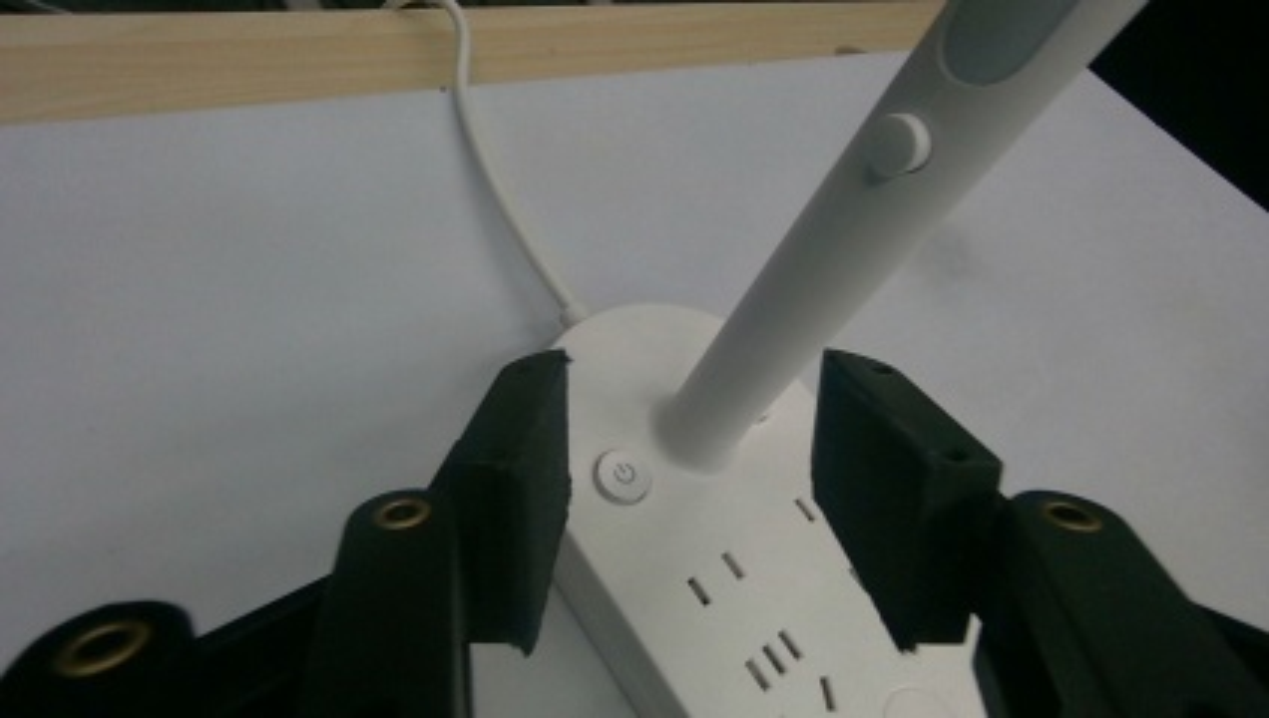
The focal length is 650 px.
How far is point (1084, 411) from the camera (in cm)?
30.9
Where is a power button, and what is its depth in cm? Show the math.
Position in the image: (624, 480)
Opposite edges: (599, 456), (641, 499)
Apparent size = √((641 − 599)² + (499 − 456)²) = 60 px
Physical size ≈ 1.6 cm
Distance = focal length × physical size ÷ apparent size = 650 × 1.6 ÷ 60 = 17.3 cm
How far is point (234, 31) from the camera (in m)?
0.31
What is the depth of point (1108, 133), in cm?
50.5
